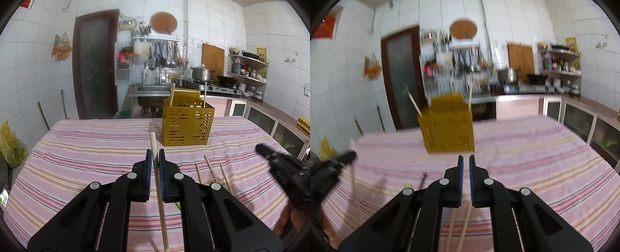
range to the stove counter at <219, 88> (cm) = 119.3
the dark door at <94, 73> distance from lens (cm) = 137.7
nearest pick (the point at <130, 214>, the striped tablecloth at <87, 155>) = point at <130, 214>
distance from camera to the wooden chopstick at <152, 141> (cm) = 13.2
the yellow perforated holder at <187, 124> z distance from camera (cm) = 34.3
depth of the point at <172, 199> (cm) = 6.3
